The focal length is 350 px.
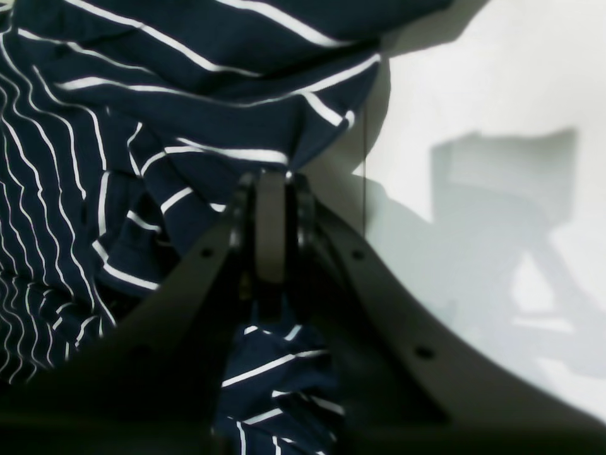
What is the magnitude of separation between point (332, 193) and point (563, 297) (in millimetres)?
97

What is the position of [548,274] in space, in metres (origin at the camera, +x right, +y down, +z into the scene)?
(0.092, 0.018, 0.136)

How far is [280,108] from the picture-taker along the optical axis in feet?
0.433

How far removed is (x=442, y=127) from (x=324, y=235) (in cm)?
7.7

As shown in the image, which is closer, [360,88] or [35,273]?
[360,88]

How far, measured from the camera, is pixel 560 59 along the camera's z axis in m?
0.115

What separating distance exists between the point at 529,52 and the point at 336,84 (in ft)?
0.207

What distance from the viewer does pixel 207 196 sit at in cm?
15.2

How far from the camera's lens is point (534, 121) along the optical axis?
0.404 ft

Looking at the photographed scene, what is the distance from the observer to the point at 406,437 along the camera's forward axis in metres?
0.040

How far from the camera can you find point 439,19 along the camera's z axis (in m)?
0.124

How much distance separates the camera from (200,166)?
151mm

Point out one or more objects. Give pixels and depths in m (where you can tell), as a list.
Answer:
- tabletop (507,64): 0.121 m
- bunched cloth (3,157)

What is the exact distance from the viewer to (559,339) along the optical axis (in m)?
0.141

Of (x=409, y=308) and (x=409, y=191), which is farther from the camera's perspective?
(x=409, y=191)

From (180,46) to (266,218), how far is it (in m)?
0.099

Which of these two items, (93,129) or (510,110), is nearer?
(510,110)

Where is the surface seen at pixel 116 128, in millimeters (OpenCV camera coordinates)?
(-100, -53, 179)
